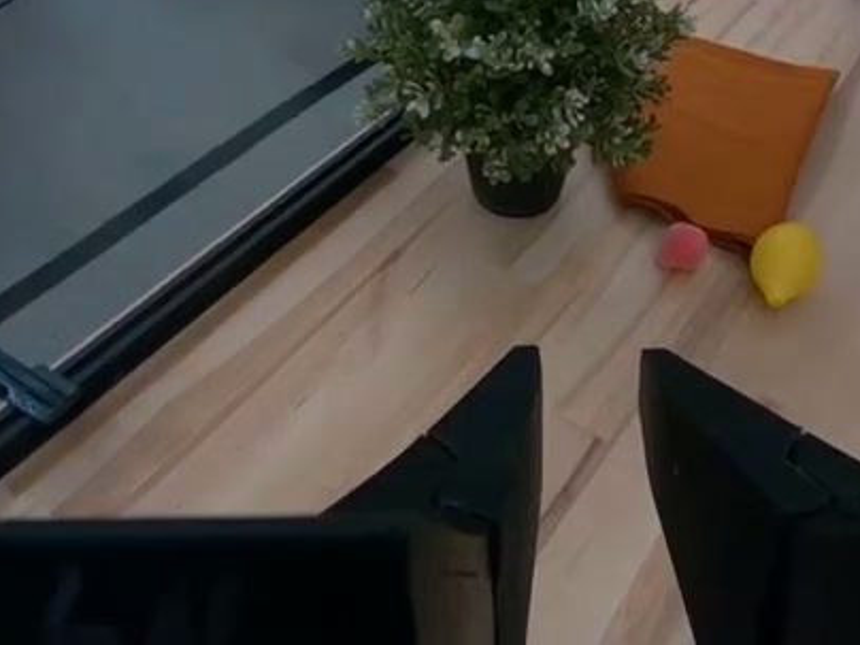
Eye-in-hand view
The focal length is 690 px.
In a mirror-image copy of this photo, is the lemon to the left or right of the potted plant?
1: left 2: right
1
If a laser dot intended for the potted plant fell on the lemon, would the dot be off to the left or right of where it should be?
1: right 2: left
1
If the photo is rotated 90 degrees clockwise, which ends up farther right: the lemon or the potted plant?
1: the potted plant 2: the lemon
1
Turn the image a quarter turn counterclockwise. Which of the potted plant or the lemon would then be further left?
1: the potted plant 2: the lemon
1
